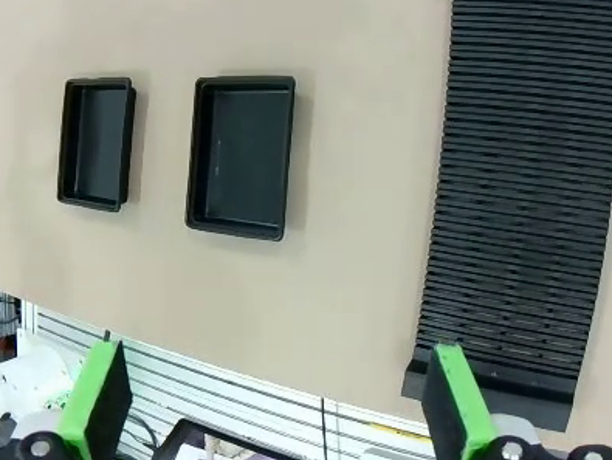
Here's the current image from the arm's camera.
Relative to the camera, the long black ribbed rack at [532, 151] sits at a depth of 509 millimetres.
The spot at [324, 89] has a depth from the camera of 624 millimetres.
The photo places the spot at [364, 157] at a depth of 610 millimetres.
As the crow flies, the long black ribbed rack at [532, 151] to the spot at [324, 89] is 246 millimetres.
